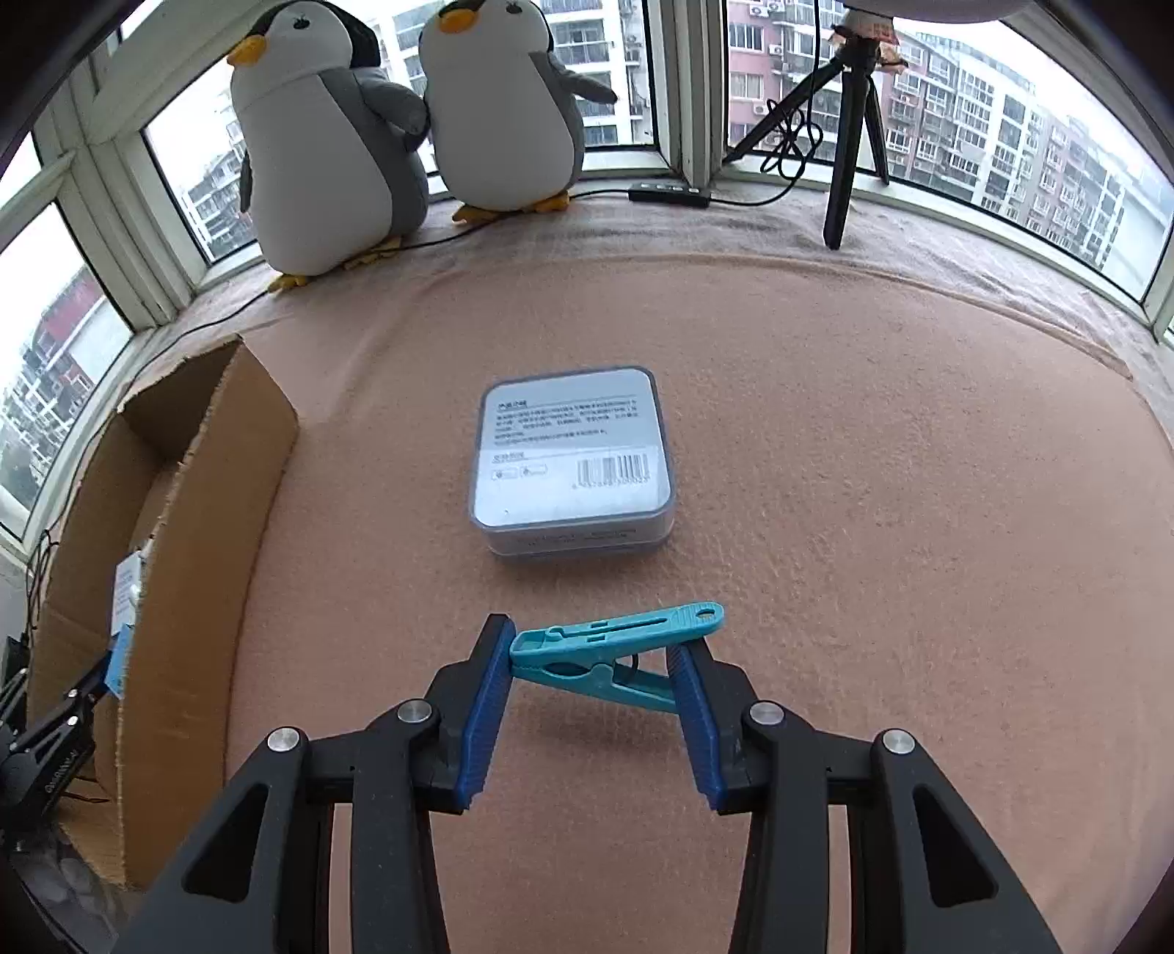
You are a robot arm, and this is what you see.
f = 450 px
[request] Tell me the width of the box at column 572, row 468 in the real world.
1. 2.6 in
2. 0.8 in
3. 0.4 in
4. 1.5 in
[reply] 1. 2.6 in
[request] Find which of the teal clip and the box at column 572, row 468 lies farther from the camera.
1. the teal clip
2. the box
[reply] 2. the box
